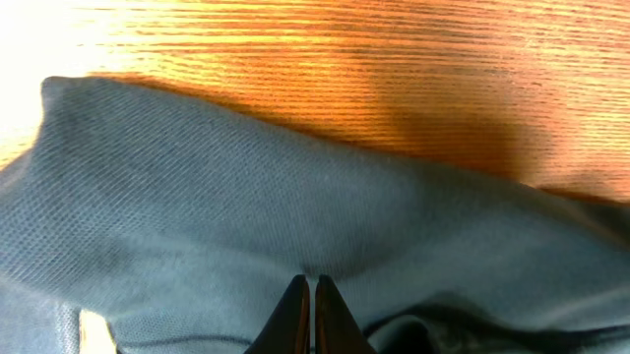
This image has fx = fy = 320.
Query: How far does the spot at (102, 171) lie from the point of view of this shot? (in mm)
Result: I'd say 88 mm.
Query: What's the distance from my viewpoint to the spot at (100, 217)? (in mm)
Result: I'd say 89 mm.
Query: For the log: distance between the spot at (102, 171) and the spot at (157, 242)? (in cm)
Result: ~2.7 cm
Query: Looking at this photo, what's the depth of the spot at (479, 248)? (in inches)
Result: Its depth is about 5.2 in.
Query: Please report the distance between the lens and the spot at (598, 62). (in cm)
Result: The camera is 13.4 cm from the spot at (598, 62).
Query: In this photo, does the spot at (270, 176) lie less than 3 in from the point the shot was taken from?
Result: nope
